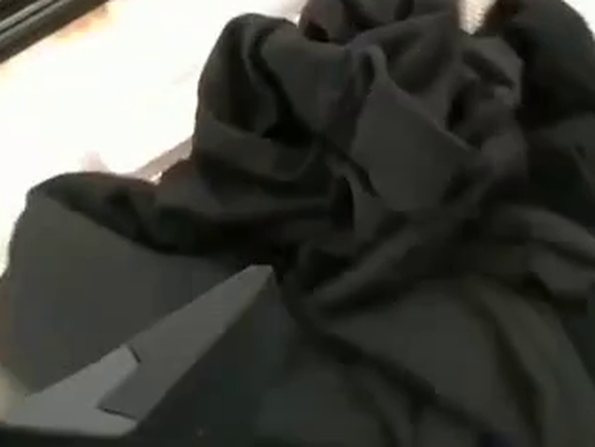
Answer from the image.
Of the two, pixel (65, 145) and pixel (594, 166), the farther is pixel (65, 145).
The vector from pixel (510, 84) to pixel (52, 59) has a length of 48.9 centimeters.
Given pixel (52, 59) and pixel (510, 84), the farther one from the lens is pixel (52, 59).
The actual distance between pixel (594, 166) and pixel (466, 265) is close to 5.9 centimeters.
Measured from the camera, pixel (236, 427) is 8.8 centimeters away.
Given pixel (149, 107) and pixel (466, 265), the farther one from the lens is pixel (149, 107).
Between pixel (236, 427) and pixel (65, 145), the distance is 48.5 centimeters.
